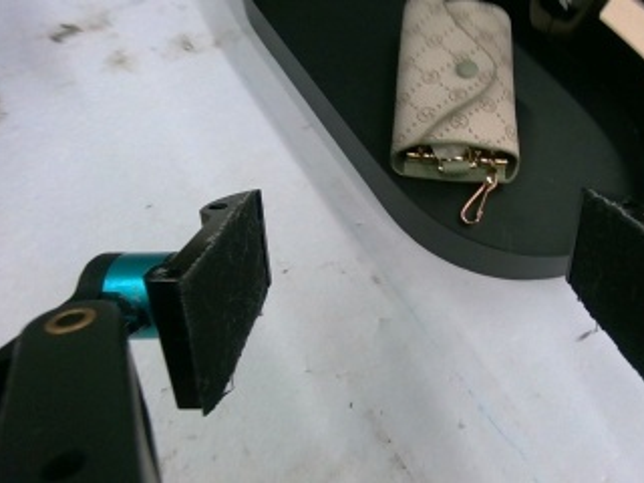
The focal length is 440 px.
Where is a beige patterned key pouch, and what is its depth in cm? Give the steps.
Position in the image: (453, 123)
Opposite edges: (395, 111), (514, 111)
Apparent size = 514 − 395 = 119 px
Actual size ≈ 5.7 cm
Distance from the camera = focal length × actual size / apparent size = 440 × 5.7 / 119 = 21.1 cm
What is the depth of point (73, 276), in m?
0.192
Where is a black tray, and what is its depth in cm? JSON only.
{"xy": [602, 135], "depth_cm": 23.6}
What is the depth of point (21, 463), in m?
0.045
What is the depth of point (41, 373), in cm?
5.5
